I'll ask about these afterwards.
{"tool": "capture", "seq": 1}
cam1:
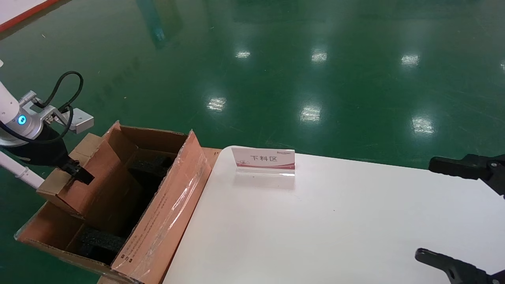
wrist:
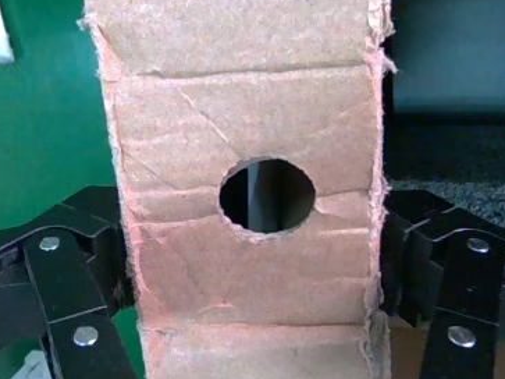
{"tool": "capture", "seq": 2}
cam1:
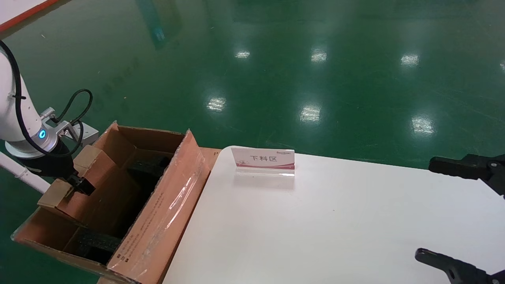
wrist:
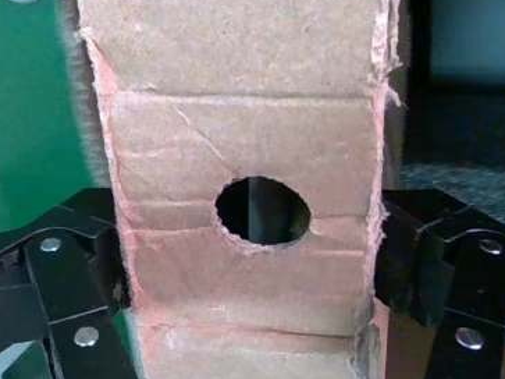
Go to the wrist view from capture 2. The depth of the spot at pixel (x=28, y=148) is 1363mm.
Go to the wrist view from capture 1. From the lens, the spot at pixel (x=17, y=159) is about 1301mm away.
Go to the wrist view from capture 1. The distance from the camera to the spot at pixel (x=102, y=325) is 97mm.
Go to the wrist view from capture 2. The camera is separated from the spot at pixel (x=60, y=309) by 101mm.
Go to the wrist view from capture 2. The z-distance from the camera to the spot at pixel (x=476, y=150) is 311mm.
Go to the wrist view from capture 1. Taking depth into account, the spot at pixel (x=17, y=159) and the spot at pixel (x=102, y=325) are 1306mm apart.
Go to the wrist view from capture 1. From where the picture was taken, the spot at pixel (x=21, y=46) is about 1141mm away.
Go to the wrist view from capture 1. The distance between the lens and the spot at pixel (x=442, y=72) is 403mm.
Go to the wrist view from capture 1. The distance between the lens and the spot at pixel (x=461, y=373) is 92mm.
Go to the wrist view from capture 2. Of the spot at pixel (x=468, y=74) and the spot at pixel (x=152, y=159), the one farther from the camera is the spot at pixel (x=468, y=74).
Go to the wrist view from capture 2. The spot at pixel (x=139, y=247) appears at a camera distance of 128mm.
